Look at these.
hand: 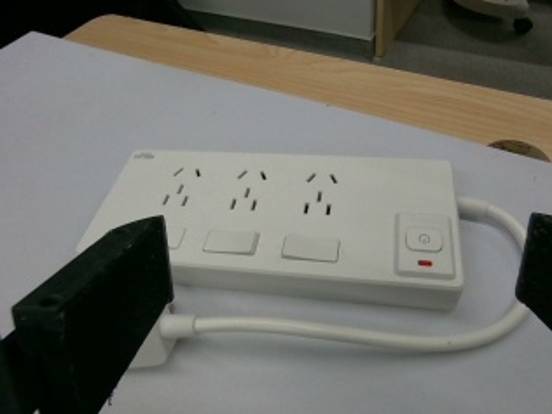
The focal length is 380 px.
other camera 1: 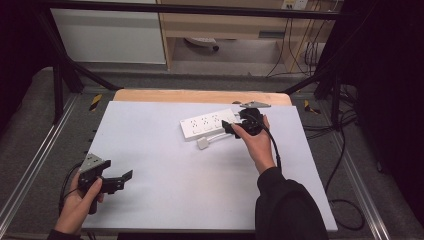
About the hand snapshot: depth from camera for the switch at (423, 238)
around 7.6 inches
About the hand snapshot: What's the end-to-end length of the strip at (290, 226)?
around 8.2 inches
